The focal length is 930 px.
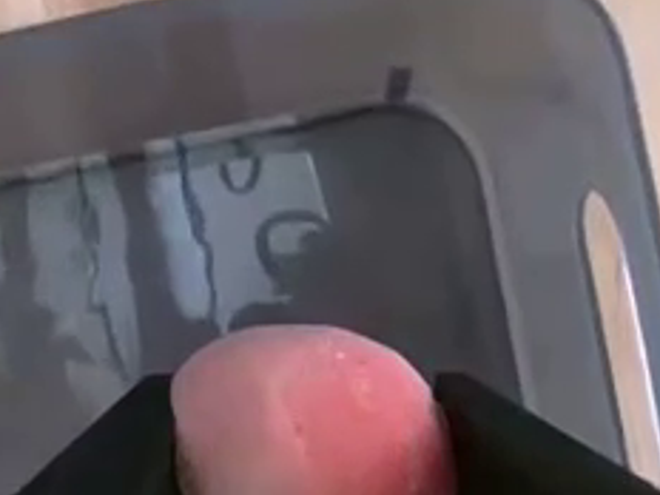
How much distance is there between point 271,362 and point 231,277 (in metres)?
0.124

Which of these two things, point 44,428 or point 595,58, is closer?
point 595,58

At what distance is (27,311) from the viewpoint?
0.220 m

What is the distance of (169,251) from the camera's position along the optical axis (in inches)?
8.70

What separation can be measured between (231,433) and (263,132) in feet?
0.449

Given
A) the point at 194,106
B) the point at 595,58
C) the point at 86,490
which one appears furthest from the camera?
the point at 194,106

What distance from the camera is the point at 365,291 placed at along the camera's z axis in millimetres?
221

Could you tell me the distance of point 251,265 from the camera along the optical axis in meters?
0.221

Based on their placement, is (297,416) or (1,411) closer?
(297,416)

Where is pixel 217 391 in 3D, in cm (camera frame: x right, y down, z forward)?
(-1.2, 1.5, 9.7)

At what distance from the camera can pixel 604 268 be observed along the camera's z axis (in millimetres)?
222

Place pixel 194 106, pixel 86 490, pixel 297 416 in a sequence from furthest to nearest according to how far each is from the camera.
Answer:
pixel 194 106 > pixel 297 416 > pixel 86 490

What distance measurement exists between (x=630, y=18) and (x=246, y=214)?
10.1cm

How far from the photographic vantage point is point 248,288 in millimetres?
221

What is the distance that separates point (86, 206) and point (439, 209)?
0.278ft

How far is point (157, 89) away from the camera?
0.696ft

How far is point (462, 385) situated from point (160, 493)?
0.038m

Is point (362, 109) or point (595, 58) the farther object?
point (362, 109)

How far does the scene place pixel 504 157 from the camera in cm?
22.1

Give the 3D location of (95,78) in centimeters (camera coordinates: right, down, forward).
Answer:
(-5.2, -3.7, 20.0)

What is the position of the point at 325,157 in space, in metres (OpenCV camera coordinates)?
(-0.002, -0.021, 0.222)

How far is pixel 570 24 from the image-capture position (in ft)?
0.481

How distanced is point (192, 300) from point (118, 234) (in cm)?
2.4
